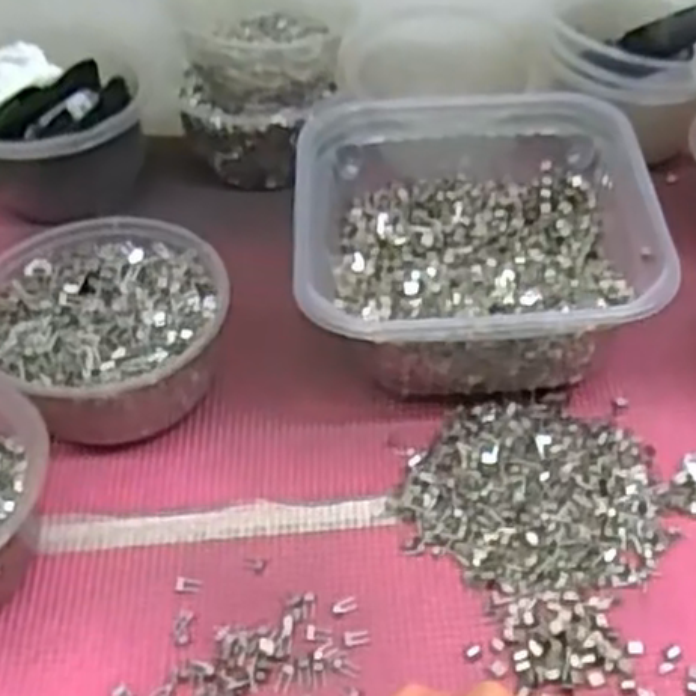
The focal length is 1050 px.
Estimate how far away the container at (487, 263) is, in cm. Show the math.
Edges: (293, 256), (679, 256)
Physical span ≈ 19.6 cm
Span in pixels = 679 - 293 = 386 px
Depth = focal length · physical span / span in pixels = 1050 · 19.6 / 386 = 53.3 cm
